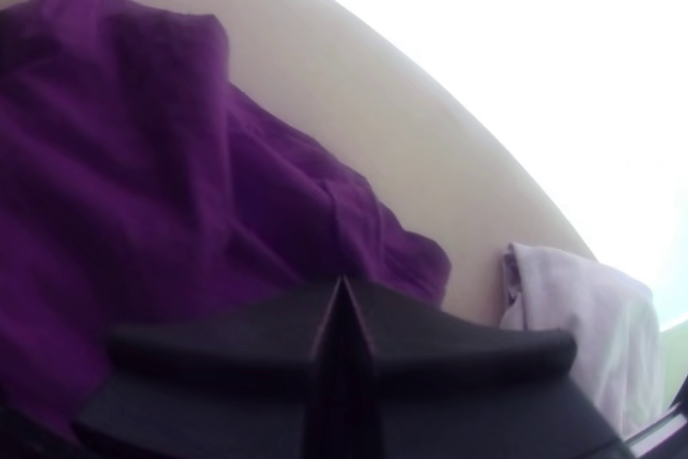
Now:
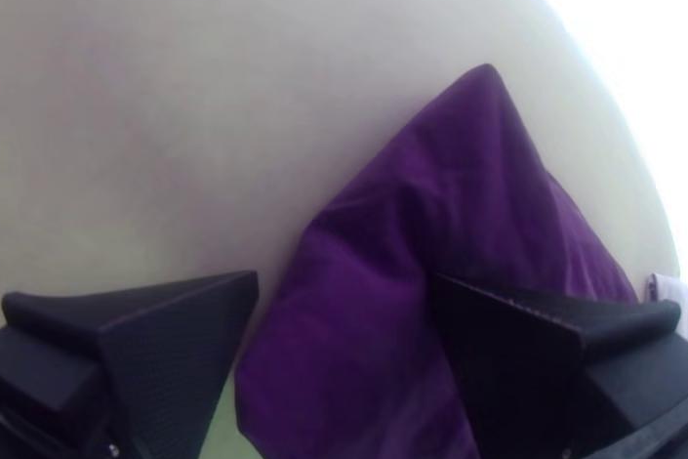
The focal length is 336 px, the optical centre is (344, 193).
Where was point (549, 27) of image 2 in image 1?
[306, 5]
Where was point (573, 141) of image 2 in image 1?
[283, 61]
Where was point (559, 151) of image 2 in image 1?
[248, 61]
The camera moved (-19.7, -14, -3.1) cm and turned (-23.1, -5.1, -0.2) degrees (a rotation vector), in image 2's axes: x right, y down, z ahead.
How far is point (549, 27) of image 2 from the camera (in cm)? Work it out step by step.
Match in image 1: (306, 5)
Lens distortion: too large to triangulate
Estimated depth: about 23.0 cm
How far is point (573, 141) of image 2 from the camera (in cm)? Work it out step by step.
Match in image 1: (283, 61)
Lens distortion: too large to triangulate
Estimated depth: about 20.7 cm
